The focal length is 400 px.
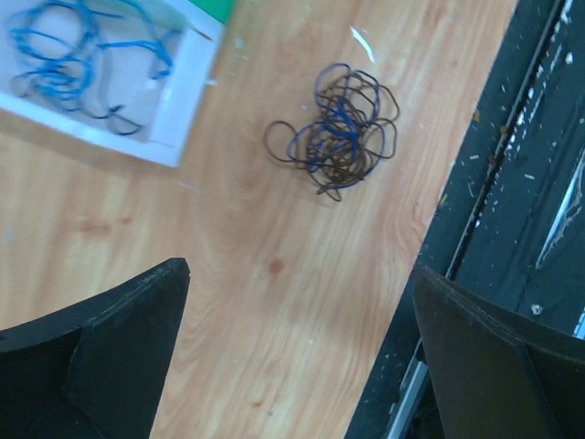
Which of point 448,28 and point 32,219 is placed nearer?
point 448,28

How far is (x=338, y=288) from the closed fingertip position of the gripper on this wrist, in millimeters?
214

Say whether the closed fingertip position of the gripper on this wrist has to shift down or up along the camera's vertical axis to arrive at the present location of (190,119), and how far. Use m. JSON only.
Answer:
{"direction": "up", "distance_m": 0.101}

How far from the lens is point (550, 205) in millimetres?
339

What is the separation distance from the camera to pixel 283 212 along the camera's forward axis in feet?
1.156

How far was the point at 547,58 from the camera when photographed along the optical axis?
33.2 cm

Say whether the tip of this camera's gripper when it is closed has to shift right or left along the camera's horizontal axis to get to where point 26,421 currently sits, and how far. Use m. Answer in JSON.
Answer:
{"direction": "left", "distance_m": 0.047}

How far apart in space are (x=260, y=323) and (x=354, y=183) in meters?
0.152

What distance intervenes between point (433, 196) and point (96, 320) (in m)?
0.310

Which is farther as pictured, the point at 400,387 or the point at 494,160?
the point at 400,387

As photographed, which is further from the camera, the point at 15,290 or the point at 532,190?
the point at 15,290

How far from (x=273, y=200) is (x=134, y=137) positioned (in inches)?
5.03

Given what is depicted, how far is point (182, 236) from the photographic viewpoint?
35.9cm

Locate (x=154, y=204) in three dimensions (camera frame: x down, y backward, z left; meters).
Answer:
(-0.014, -0.358, 0.124)

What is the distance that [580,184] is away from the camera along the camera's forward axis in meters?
0.334

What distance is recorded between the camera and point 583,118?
0.332m

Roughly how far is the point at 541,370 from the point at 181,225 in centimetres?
32.5

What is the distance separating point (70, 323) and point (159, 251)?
0.934ft

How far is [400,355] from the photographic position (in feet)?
1.233

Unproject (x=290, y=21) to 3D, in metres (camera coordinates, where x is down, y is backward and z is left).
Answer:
(-0.170, -0.340, 0.002)

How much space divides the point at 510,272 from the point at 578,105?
6.08 inches

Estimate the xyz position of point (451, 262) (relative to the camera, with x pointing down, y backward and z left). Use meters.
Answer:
(0.039, -0.354, -0.144)

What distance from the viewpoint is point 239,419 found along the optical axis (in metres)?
0.369

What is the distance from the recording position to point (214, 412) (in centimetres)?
37.0

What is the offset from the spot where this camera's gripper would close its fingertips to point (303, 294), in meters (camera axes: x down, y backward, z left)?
(0.047, -0.208, -0.008)
